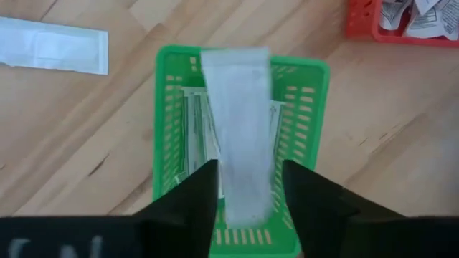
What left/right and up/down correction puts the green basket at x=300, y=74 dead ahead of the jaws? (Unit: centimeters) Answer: right by 4.0 cm, then up by 3.6 cm
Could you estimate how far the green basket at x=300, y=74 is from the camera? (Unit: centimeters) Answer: roughly 16.9 cm
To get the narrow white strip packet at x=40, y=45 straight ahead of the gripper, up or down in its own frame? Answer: up
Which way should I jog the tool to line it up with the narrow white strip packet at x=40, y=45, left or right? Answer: left
